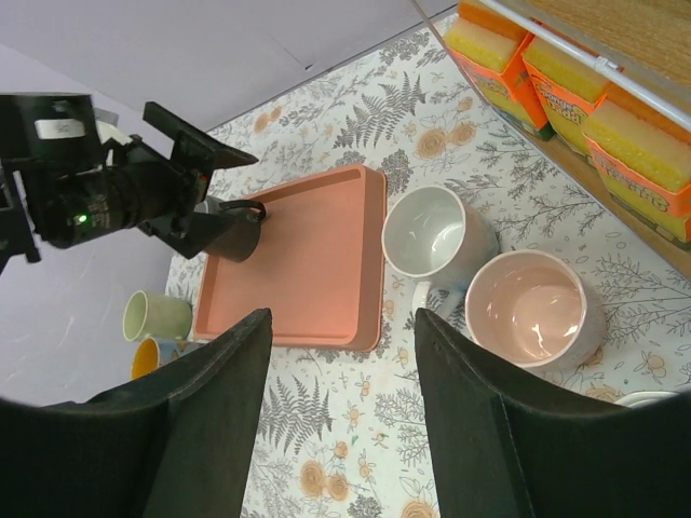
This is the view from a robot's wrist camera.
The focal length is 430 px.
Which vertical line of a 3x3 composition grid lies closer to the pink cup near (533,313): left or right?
right

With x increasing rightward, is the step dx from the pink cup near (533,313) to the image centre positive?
no

